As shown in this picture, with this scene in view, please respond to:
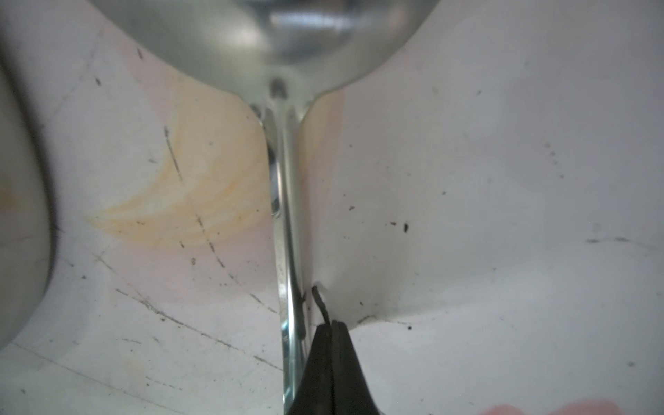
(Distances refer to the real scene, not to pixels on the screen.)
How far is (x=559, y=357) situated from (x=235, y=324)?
0.136m

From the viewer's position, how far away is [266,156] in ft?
0.269

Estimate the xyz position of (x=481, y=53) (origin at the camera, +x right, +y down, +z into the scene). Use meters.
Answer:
(0.043, -0.039, 0.065)

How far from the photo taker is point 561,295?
0.084 metres

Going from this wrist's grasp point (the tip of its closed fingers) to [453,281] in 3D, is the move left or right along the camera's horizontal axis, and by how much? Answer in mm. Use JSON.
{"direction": "right", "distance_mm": 47}

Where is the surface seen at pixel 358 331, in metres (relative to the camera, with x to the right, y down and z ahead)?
(0.013, 0.052, 0.101)

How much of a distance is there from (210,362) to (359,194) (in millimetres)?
113

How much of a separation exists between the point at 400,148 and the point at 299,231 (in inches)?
1.80

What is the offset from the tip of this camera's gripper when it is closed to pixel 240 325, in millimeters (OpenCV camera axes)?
(-42, 3, 13)

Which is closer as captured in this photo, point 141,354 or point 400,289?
point 400,289

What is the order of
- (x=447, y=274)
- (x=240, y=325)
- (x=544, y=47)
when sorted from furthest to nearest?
1. (x=240, y=325)
2. (x=447, y=274)
3. (x=544, y=47)

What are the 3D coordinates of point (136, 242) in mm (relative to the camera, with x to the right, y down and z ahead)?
(-84, 16, 102)

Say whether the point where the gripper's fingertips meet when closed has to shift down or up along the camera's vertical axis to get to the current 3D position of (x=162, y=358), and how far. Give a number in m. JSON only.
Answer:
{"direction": "down", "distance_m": 0.026}

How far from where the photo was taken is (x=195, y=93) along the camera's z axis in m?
0.079

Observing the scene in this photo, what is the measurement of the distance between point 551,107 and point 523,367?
9.5cm

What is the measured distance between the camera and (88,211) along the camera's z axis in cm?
10.0

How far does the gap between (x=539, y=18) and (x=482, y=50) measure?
14 millimetres

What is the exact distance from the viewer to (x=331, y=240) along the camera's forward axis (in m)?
0.089

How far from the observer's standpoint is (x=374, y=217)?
0.084 metres

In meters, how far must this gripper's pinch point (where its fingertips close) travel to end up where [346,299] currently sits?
0.015

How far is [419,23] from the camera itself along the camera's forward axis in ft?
0.212

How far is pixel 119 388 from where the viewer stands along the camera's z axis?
0.446ft

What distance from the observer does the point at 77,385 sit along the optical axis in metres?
0.141

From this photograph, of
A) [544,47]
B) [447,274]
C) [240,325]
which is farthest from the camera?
[240,325]

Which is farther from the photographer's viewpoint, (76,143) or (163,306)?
(163,306)

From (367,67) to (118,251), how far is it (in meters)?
0.126

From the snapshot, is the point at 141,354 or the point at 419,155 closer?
the point at 419,155
